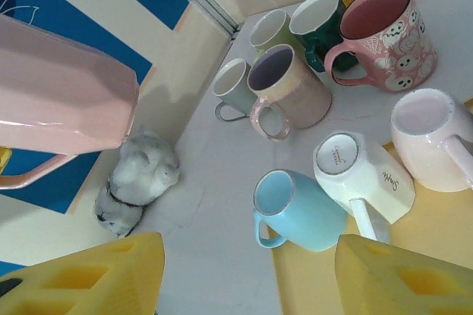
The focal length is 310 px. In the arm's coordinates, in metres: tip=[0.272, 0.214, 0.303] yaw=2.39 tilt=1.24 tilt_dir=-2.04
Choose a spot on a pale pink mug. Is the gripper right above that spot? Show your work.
Pale pink mug: pixel (430, 137)
Going straight down, the gripper lands: below the image
Offset right in the image ≈ 0.051 m
Offset up in the image ≈ 0.136 m
Image right, in the arm's axes = (cos(yaw), sin(yaw)) = (cos(2.39), sin(2.39)) = (-0.731, 0.683)
Image up, in the arm's axes = (-sin(yaw), cos(yaw)) = (-0.683, -0.731)
Move = offset right × image right + offset up × image up = 0.051 × (-0.731, 0.683) + 0.136 × (-0.683, -0.731) = (-0.130, -0.065) m
Target = tip + move = (0.272, 0.214) + (-0.130, -0.065) = (0.142, 0.149) m
Distance to move = √((-0.130)² + (-0.065)²) = 0.145 m
Lined up (within 0.02 m)? 0.145 ≥ 0.02, so no
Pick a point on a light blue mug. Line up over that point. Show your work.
Light blue mug: pixel (302, 212)
Going straight down, the gripper lands: below the image
Offset right in the image ≈ -0.093 m
Offset up in the image ≈ 0.113 m
Image right, in the arm's axes = (cos(yaw), sin(yaw)) = (cos(2.39), sin(2.39)) = (-0.731, 0.683)
Image up, in the arm's axes = (-sin(yaw), cos(yaw)) = (-0.683, -0.731)
Move = offset right × image right + offset up × image up = -0.093 × (-0.731, 0.683) + 0.113 × (-0.683, -0.731) = (-0.009, -0.146) m
Target = tip + move = (0.272, 0.214) + (-0.009, -0.146) = (0.263, 0.068) m
Distance to move = √((-0.009)² + (-0.146)²) = 0.146 m
Lined up already (within 0.02 m)? 0.146 ≥ 0.02, so no
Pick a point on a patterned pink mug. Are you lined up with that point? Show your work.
Patterned pink mug: pixel (384, 36)
Going straight down, the gripper lands: below the image
Offset right in the image ≈ 0.051 m
Offset up in the image ≈ 0.276 m
Image right, in the arm's axes = (cos(yaw), sin(yaw)) = (cos(2.39), sin(2.39)) = (-0.731, 0.683)
Image up, in the arm's axes = (-sin(yaw), cos(yaw)) = (-0.683, -0.731)
Move = offset right × image right + offset up × image up = 0.051 × (-0.731, 0.683) + 0.276 × (-0.683, -0.731) = (-0.226, -0.167) m
Target = tip + move = (0.272, 0.214) + (-0.226, -0.167) = (0.046, 0.047) m
Distance to move = √((-0.226)² + (-0.167)²) = 0.281 m
Lined up (within 0.02 m)? 0.281 ≥ 0.02, so no
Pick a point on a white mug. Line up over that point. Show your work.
White mug: pixel (360, 173)
Going straight down, the gripper lands: below the image
Offset right in the image ≈ -0.016 m
Offset up in the image ≈ 0.124 m
Image right, in the arm's axes = (cos(yaw), sin(yaw)) = (cos(2.39), sin(2.39)) = (-0.731, 0.683)
Image up, in the arm's axes = (-sin(yaw), cos(yaw)) = (-0.683, -0.731)
Move = offset right × image right + offset up × image up = -0.016 × (-0.731, 0.683) + 0.124 × (-0.683, -0.731) = (-0.073, -0.102) m
Target = tip + move = (0.272, 0.214) + (-0.073, -0.102) = (0.199, 0.112) m
Distance to move = √((-0.073)² + (-0.102)²) = 0.125 m
Lined up already (within 0.02 m)? 0.125 ≥ 0.02, so no
